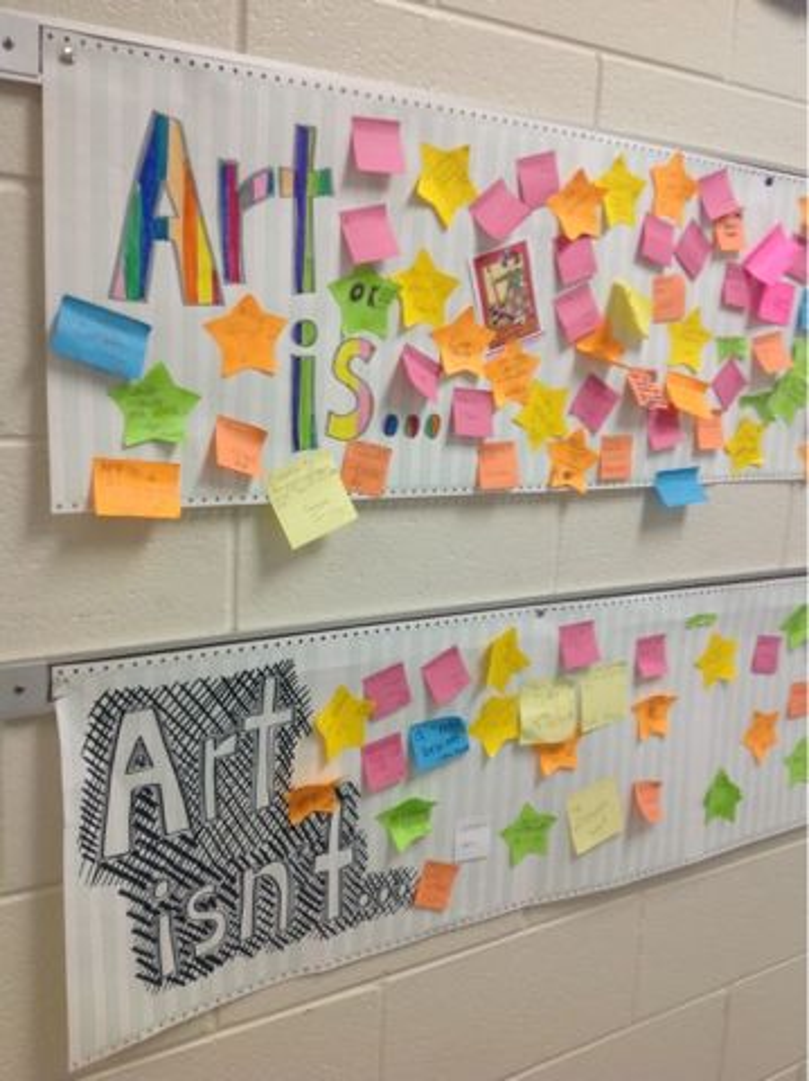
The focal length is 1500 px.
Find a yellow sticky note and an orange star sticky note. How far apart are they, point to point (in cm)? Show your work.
Yellow sticky note: pixel (309, 498), depth ~ 132.2 cm
Orange star sticky note: pixel (246, 338), depth ~ 127.0 cm
Difference across the image ~ 14.3 cm
Depth difference = 132.2 - 127.0 = 5.2 cm
Distance = sqrt(difference across the image**2 + depth difference**2) = sqrt(14.3**2 + 5.2**2) = 15.2 cm
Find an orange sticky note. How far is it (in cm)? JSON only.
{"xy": [136, 487], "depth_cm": 124.7}
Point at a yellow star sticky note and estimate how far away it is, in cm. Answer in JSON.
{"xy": [445, 181], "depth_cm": 133.9}
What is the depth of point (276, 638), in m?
1.342
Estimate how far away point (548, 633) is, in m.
1.505
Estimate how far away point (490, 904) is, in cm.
152.8
